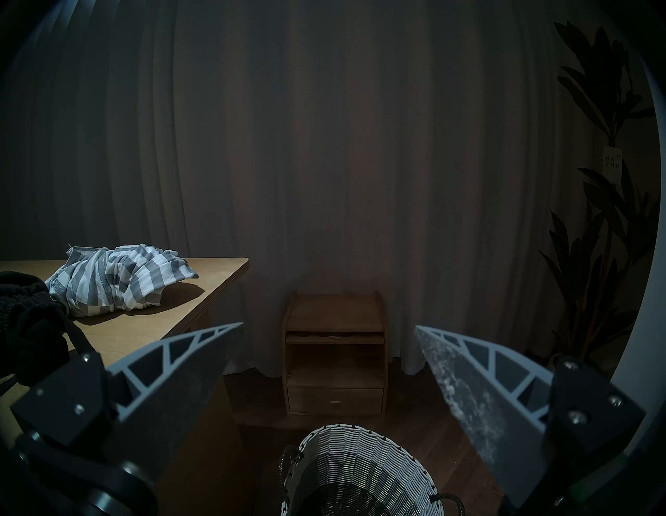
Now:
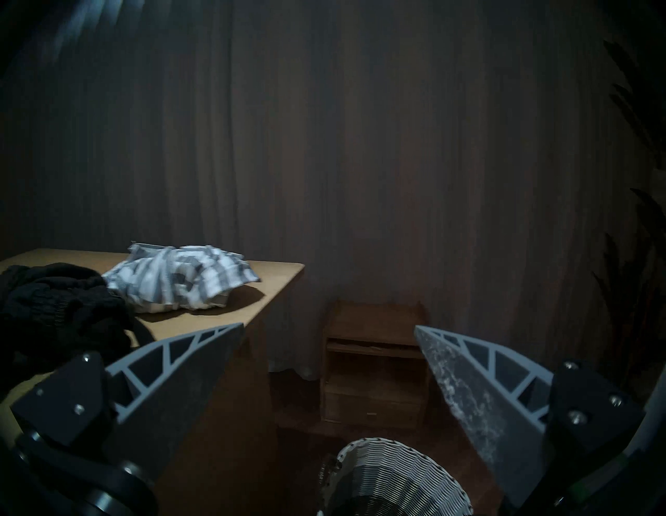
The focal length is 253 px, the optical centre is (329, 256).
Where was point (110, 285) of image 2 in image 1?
[50, 290]
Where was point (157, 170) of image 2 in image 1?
[101, 171]
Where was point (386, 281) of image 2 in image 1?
[341, 271]
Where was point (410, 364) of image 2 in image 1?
[370, 350]
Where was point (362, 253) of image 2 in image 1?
[315, 245]
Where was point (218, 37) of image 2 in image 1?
[162, 32]
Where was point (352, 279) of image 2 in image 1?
[308, 272]
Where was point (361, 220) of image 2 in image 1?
[312, 213]
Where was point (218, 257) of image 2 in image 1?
[151, 255]
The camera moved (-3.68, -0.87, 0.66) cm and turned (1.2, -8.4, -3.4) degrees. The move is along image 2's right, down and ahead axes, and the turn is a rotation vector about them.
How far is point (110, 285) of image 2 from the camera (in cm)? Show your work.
Same point in image 1: (50, 290)
Lens distortion: too large to triangulate
Estimated depth: about 30.2 cm
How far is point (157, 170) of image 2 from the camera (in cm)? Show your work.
Same point in image 1: (101, 171)
Lens distortion: too large to triangulate
Estimated depth: about 110.5 cm
